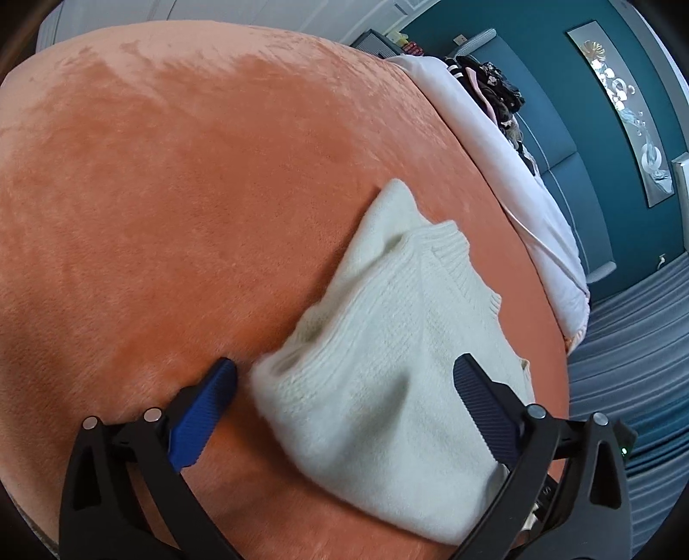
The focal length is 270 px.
**Question:** From this vantage point, how far off is the orange bed cover at (193, 194), in mm? Reply in plain English.
**Answer:** The distance between the lens and the orange bed cover at (193, 194) is 118 mm.

**Question:** Is a white duvet visible?
**Answer:** Yep.

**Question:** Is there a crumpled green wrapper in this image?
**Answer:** Nope.

**Question:** Check: the surface at (265, 214) nearer than 300 mm to camera?
**Answer:** Yep.

